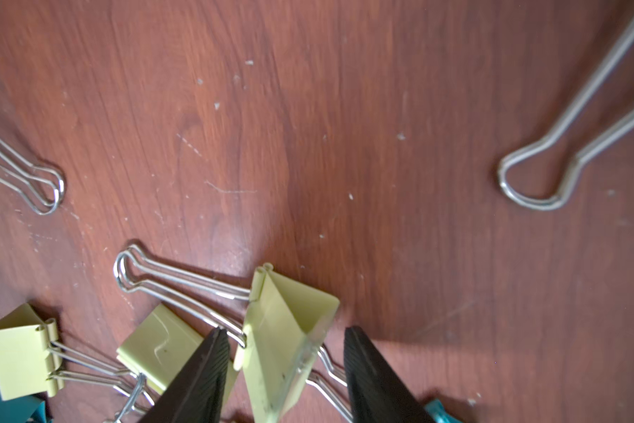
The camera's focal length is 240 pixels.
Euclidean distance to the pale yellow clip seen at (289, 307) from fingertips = 2.5 cm
